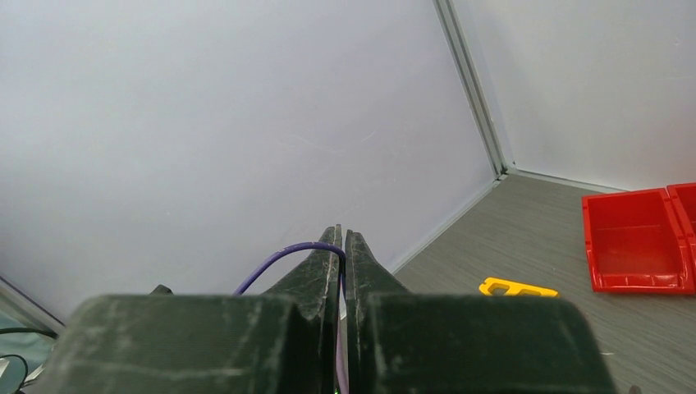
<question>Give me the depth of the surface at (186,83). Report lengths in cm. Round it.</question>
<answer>65 cm</answer>
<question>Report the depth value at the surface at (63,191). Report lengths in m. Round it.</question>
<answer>0.61 m</answer>
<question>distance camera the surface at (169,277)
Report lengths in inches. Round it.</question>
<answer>28 in</answer>
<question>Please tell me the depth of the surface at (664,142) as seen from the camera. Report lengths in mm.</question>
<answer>621 mm</answer>
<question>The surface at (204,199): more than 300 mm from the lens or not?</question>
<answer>yes</answer>
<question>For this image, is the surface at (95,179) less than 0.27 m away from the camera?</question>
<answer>no</answer>
